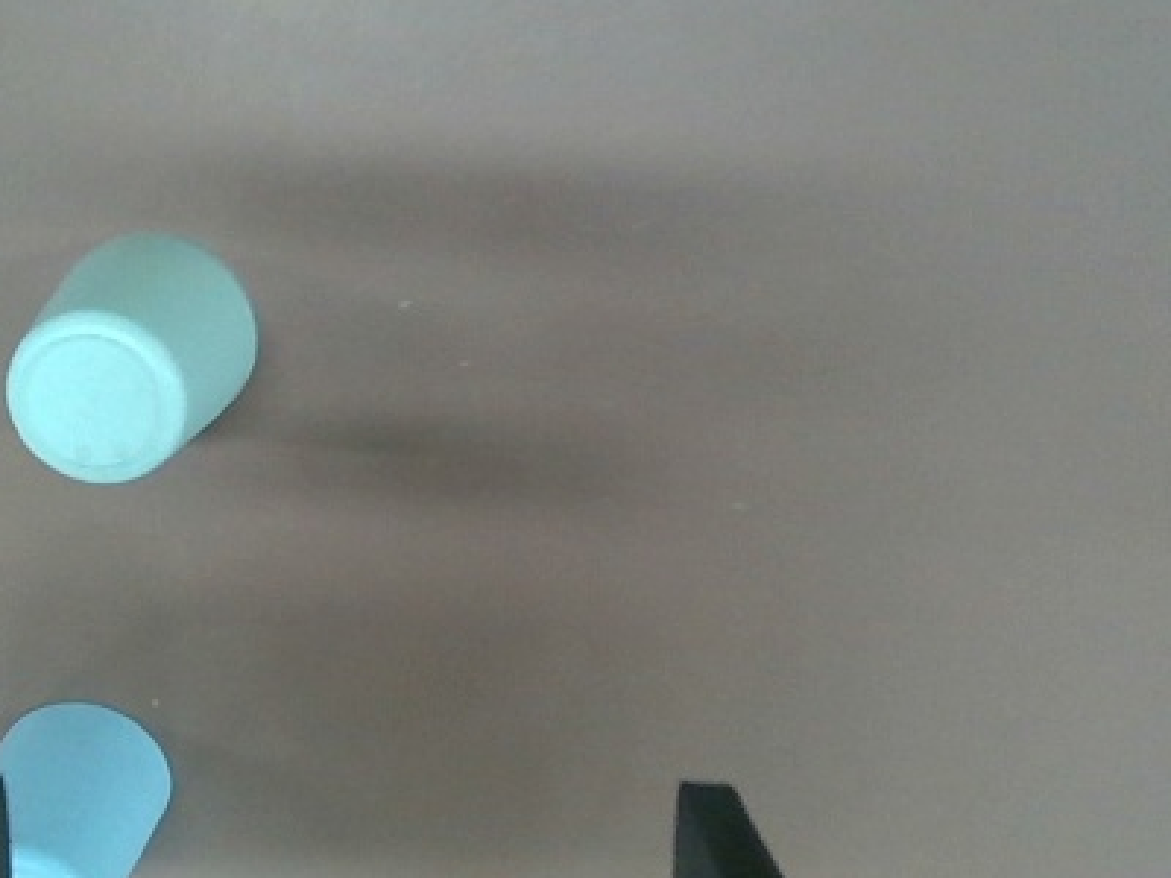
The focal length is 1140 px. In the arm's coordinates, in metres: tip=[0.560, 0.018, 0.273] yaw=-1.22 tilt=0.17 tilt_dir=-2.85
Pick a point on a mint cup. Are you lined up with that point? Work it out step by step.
Mint cup: pixel (139, 349)
Going straight down, the gripper lands at: (399, 344)
Error right in the image ≈ -0.077 m
Error up in the image ≈ 0.021 m
Image right, in the arm's axes = (cos(yaw), sin(yaw)) = (cos(-1.22), sin(-1.22)) = (0.344, -0.939)
Image up, in the arm's axes = (-sin(yaw), cos(yaw)) = (0.939, 0.344)
Move = error right × image right + error up × image up = -0.077 × (0.344, -0.939) + 0.021 × (0.939, 0.344) = (-0.007, 0.080) m
New position = tip + move = (0.560, 0.018) + (-0.007, 0.080) = (0.553, 0.098) m
Length of the move = √((-0.007)² + 0.080²) = 0.080 m
Lined up (within 0.02 m)? 0.080 ≥ 0.02, so no
